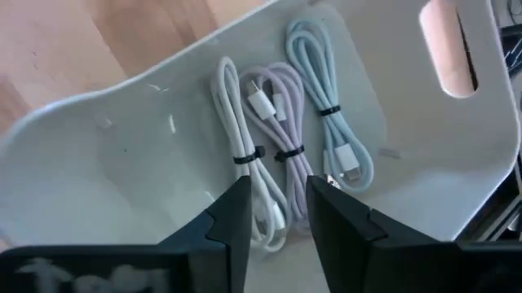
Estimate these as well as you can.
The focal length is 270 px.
the white bin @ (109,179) left/right from fingers ... 0.08 m to the left
camera depth of the white bin ... 0.13 m
